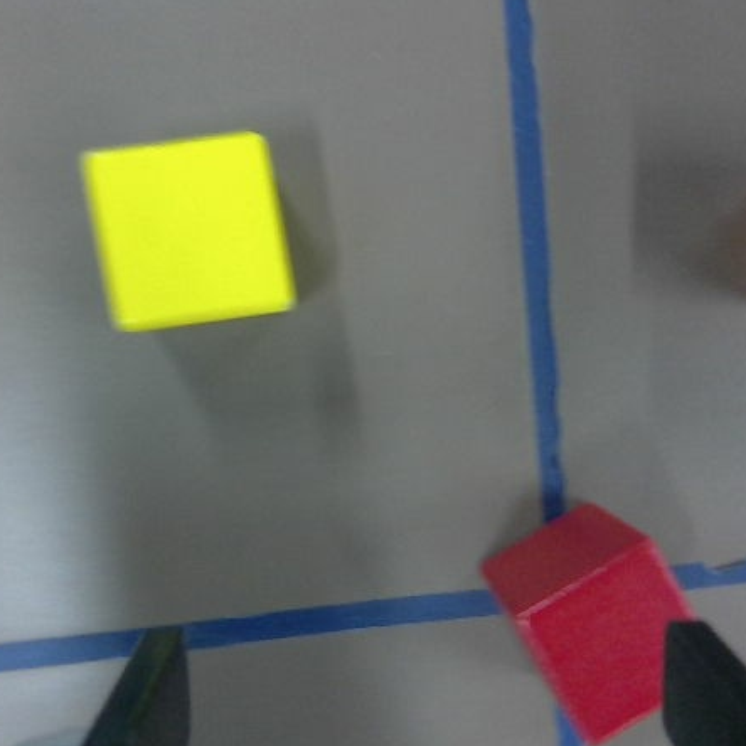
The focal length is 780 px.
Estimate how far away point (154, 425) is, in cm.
26.5
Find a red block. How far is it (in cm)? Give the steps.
Position in the image: (591, 595)
Endpoints: (535, 657), (671, 574)
Size in the image = sqrt((671 - 535)^2 + (657 - 574)^2) = 159 px
Real size: about 4.8 cm
Depth = focal length * real size / size in the image = 780 * 4.8 / 159 = 23.5 cm
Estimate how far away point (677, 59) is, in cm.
26.9
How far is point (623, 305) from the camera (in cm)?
27.5
